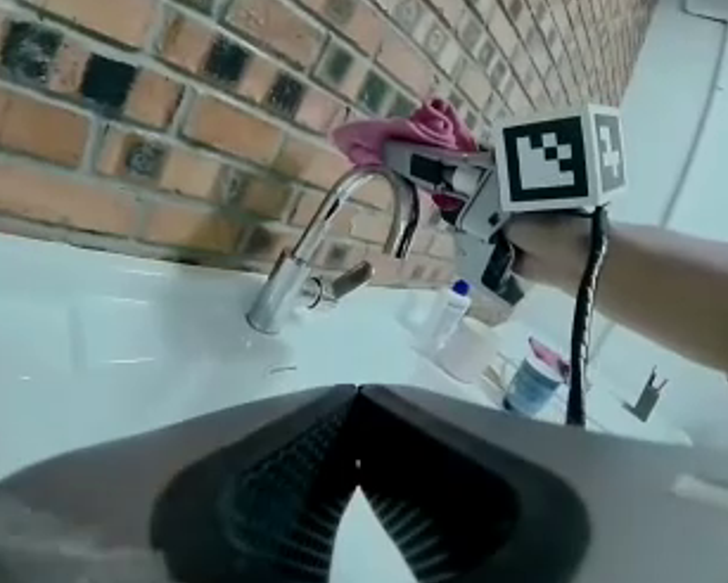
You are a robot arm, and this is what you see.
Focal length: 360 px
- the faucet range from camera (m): 0.432
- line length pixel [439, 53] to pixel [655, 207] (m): 1.264
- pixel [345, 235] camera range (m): 0.563
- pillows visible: False
